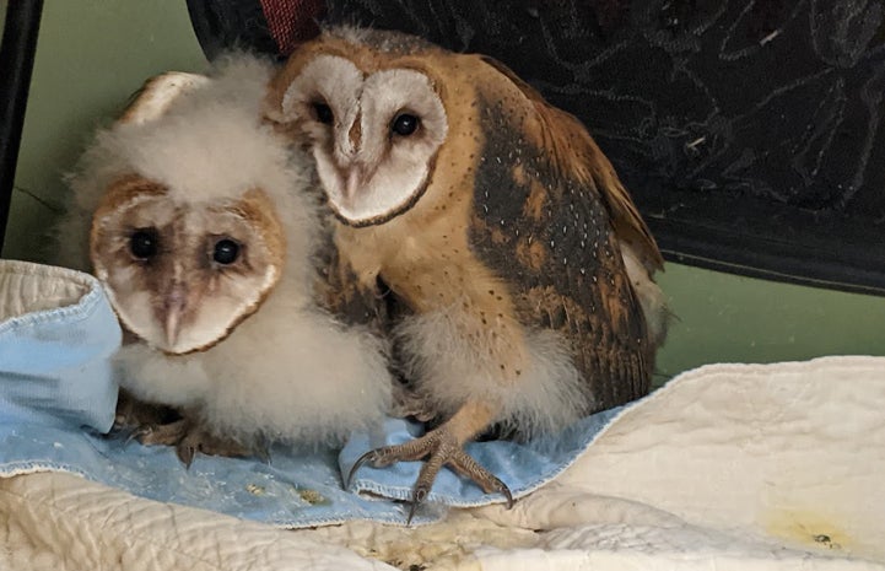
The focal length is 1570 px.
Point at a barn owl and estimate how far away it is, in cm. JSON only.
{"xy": [475, 238], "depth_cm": 65.0}
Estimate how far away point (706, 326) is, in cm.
83.2
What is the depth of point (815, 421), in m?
0.764
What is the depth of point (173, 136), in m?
0.634
